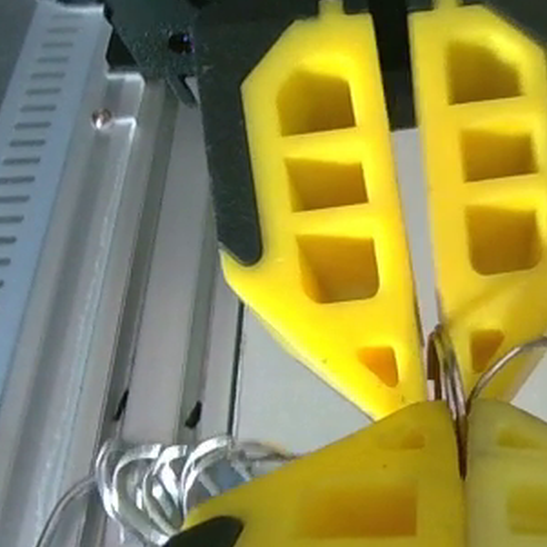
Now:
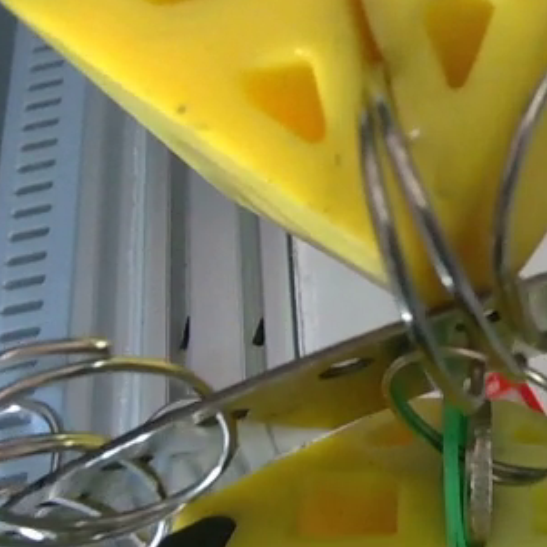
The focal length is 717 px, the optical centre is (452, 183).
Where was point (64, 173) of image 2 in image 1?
[28, 235]
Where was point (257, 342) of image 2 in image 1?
[189, 424]
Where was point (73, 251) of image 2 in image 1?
[23, 313]
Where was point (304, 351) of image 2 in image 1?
[234, 443]
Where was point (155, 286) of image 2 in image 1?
[99, 359]
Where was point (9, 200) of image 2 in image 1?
out of view
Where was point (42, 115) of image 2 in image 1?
[17, 175]
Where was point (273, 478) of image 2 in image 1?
on the gripper
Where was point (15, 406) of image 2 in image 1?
out of view
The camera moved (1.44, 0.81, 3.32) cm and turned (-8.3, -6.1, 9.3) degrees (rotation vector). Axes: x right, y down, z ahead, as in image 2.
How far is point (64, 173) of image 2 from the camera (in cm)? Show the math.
Match in image 1: (28, 235)
Lens distortion: small
With the camera's turn undone = (28, 235) rotated by (8.3, 6.1, -9.3) degrees = (132, 189)
Parallax in x = 132 - 64 = 68 px
Pixels from centre = 132 - 452 = -320 px
Depth = (focal length * move right - pixels from centre * move ahead) / parallax = (717 * 1.44 - (-320) * 3.32) / 68 = (1032.48 - (-1062.4)) / 68 = 2094.88 / 68 = 30.8 cm
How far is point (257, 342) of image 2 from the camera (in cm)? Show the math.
Match in image 1: (189, 424)
Lens distortion: small
With the camera's turn undone = (189, 424) rotated by (8.3, 6.1, -9.3) degrees = (312, 338)
Parallax in x = 312 - 257 = 55 px
Pixels from centre = 312 - 452 = -140 px
Depth = (focal length * move right - pixels from centre * move ahead) / parallax = (717 * 1.44 - (-140) * 3.32) / 55 = (1032.48 - (-464.8)) / 55 = 1497.28 / 55 = 27.2 cm
